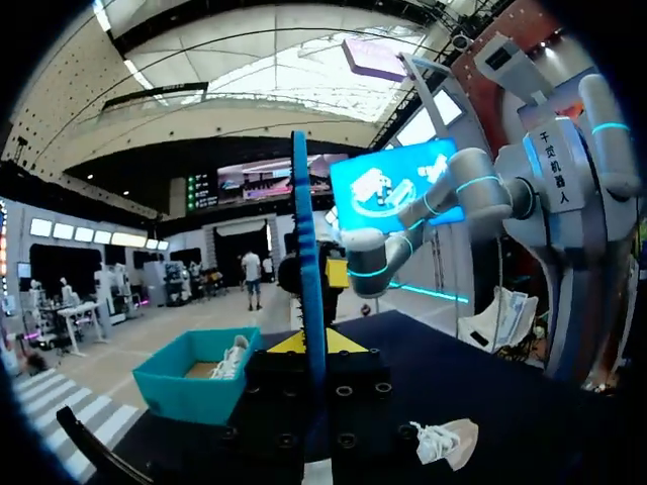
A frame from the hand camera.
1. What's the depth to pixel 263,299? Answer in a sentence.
Pixel 263,299 lies at roughly 584 centimeters from the camera.
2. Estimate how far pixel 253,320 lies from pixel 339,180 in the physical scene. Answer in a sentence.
Taking depth into account, pixel 339,180 and pixel 253,320 are 348 centimeters apart.
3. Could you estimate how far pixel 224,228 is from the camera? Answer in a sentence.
The range from the camera to pixel 224,228 is 672 centimeters.
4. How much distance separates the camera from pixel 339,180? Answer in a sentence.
From the lens, pixel 339,180 is about 163 centimeters away.
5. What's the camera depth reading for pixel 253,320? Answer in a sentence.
As far as I can tell, pixel 253,320 is 402 centimeters from the camera.
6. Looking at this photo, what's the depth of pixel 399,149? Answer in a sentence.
The depth of pixel 399,149 is 142 centimeters.
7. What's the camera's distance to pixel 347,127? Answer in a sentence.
The distance from the camera to pixel 347,127 is 544 centimeters.
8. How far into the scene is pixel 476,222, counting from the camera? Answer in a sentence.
The camera is separated from pixel 476,222 by 39 centimeters.
